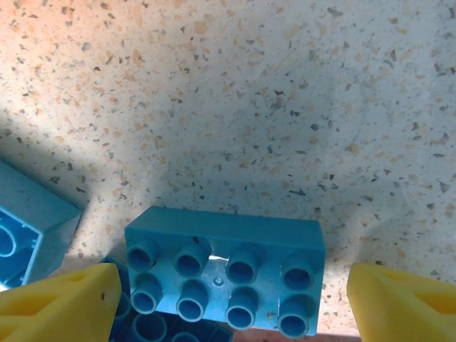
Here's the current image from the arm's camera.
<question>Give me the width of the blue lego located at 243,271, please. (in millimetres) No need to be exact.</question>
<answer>35</answer>
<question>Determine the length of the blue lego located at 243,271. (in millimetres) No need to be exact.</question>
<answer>61</answer>
